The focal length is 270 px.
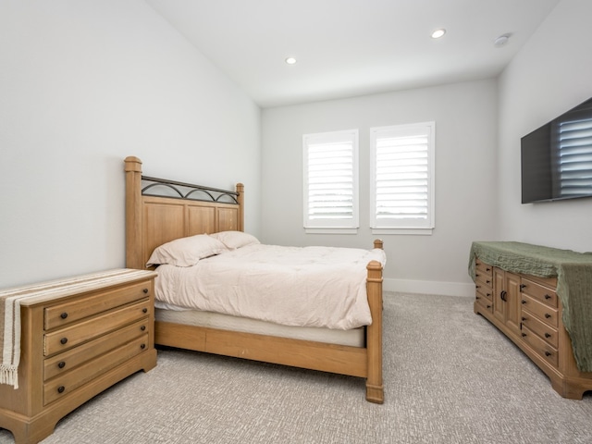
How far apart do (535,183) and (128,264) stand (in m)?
3.83

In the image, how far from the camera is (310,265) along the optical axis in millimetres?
2145

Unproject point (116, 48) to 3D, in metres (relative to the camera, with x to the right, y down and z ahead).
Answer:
(-1.45, -1.39, 2.15)

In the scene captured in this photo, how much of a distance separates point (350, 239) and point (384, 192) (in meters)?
0.87

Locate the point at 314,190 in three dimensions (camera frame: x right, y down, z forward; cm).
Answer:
(31, -52, 438)

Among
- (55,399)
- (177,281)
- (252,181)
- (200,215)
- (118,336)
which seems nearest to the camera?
(55,399)

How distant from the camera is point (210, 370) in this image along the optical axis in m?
1.96

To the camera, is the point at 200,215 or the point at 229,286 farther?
the point at 200,215

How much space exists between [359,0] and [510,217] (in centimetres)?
298

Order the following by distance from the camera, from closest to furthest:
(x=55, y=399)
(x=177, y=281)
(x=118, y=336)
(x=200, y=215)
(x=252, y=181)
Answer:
1. (x=55, y=399)
2. (x=118, y=336)
3. (x=177, y=281)
4. (x=200, y=215)
5. (x=252, y=181)

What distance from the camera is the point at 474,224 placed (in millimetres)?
3746

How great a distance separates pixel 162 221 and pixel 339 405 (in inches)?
81.4

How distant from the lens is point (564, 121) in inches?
85.8

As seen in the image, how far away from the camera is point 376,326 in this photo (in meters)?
1.61

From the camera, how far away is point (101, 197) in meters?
2.04

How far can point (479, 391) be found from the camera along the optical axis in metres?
1.71

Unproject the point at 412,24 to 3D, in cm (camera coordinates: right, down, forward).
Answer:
(114, -195, 263)

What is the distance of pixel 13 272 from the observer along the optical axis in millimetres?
1547

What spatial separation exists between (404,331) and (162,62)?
3.54 meters

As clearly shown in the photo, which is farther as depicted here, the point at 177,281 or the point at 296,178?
the point at 296,178

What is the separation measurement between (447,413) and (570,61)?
2.92 meters

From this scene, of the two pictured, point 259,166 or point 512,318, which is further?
point 259,166

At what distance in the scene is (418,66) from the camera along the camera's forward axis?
335 cm
